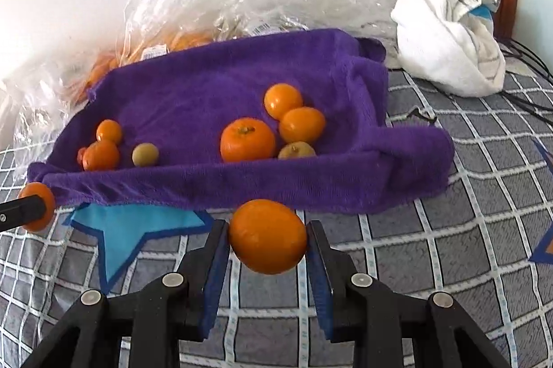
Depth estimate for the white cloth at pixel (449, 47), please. Roughly 20.3 cm from the viewpoint.
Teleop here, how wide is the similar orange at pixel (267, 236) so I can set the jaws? Around 3.3 cm, I'd say.
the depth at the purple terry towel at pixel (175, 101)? Roughly 30.8 cm from the viewpoint.
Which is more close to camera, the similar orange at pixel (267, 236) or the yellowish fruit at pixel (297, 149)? The closer one is the similar orange.
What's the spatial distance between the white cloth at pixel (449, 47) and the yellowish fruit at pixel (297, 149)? About 18.1 cm apart.
